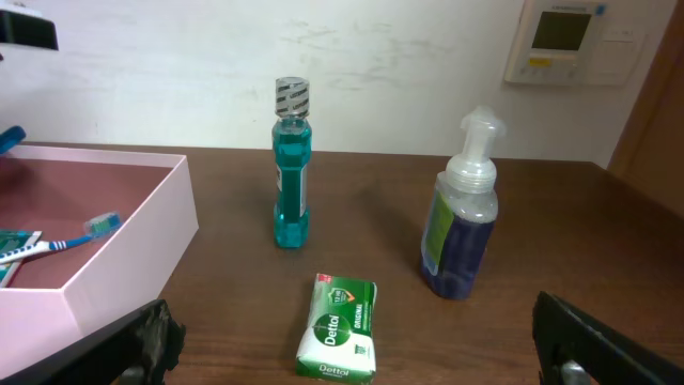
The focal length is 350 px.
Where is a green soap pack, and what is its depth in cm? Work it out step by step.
Pixel: (336, 353)
Opposite edges: (308, 324), (371, 334)
Size in the image = √((371 − 308)² + (334 − 324)²) = 64 px
True size ≈ 4.7 cm
Depth = focal length × true size ÷ size in the image = 350 × 4.7 ÷ 64 = 25.7 cm
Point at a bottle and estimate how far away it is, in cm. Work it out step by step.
Pixel: (464, 210)
Opposite edges: (434, 194), (497, 210)
Size in the image = √((497 − 434)² + (210 − 194)²) = 65 px
True size ≈ 5.6 cm
Depth = focal length × true size ÷ size in the image = 350 × 5.6 ÷ 65 = 30.2 cm
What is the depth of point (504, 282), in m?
0.36
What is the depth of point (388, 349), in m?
0.28
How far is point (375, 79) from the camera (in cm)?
57.3
